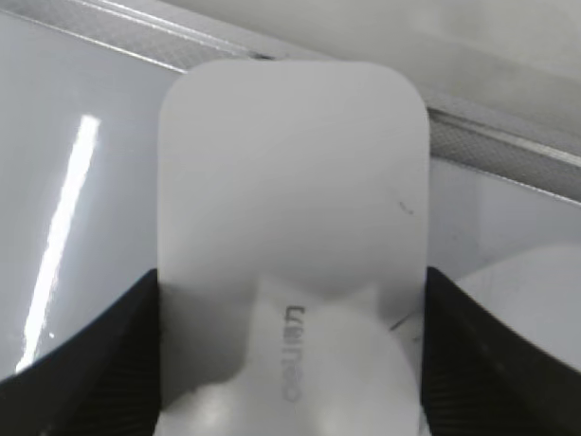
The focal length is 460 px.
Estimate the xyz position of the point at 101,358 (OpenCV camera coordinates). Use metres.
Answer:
(-0.031, 0.023, 0.079)

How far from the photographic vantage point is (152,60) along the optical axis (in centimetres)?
12.3

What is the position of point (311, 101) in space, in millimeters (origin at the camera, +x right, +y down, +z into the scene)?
(5, -26, 102)

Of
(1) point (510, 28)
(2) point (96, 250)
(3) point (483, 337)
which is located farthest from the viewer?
(2) point (96, 250)

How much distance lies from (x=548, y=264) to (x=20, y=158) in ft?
0.48

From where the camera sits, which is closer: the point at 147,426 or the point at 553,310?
the point at 147,426

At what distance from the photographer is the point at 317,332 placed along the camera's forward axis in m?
0.11

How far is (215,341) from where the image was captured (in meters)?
0.11

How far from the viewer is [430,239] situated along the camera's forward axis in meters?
0.12

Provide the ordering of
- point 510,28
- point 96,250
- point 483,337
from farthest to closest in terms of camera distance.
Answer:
point 96,250, point 510,28, point 483,337

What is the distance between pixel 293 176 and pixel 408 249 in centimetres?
3.0

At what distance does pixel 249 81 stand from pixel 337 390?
72mm

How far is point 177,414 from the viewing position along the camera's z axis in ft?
0.35

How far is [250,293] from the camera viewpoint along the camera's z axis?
10.6 centimetres

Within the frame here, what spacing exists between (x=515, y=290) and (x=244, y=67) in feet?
0.29

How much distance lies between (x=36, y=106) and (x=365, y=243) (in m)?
0.10

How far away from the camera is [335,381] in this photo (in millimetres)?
107

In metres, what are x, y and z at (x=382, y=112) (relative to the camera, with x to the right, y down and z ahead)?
(0.020, -0.023, 0.102)

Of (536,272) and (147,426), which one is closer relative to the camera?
(147,426)

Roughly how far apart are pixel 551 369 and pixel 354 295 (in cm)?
4.1

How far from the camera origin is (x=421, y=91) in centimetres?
11.5

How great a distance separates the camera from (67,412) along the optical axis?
64 mm
